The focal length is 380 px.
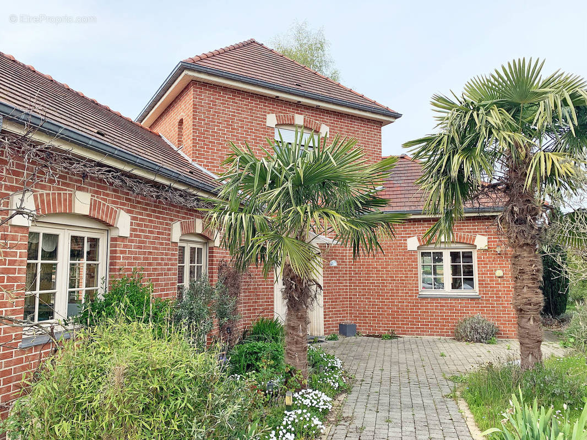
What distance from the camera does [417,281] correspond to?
11.4 metres

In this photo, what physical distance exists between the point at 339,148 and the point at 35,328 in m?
4.35

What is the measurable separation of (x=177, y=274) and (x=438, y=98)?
5718 millimetres

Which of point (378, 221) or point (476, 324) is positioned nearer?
point (378, 221)

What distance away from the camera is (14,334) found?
4078 millimetres

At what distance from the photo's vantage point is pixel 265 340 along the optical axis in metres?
8.59

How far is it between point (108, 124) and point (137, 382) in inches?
241

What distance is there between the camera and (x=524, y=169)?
235 inches

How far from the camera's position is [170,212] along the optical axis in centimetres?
697

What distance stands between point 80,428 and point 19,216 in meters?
2.50

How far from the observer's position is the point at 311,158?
5344 mm

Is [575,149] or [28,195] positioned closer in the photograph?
[28,195]

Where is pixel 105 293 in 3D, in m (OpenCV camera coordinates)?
(-2.48, 0.98, 5.06)

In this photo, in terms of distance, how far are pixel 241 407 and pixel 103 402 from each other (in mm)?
1483

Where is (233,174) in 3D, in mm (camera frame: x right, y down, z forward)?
(-899, -683, 5770)

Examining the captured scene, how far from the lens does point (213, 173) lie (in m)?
9.45

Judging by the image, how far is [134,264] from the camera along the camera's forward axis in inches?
239

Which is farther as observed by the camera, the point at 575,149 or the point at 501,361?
the point at 501,361

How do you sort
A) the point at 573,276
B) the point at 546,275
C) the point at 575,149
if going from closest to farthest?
the point at 573,276 < the point at 575,149 < the point at 546,275

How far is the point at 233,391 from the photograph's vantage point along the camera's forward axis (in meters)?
3.79

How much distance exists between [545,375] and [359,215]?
3575 mm

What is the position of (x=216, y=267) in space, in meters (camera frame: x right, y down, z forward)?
(-1.73, 1.05, 8.55)

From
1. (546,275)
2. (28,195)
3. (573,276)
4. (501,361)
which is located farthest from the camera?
(546,275)
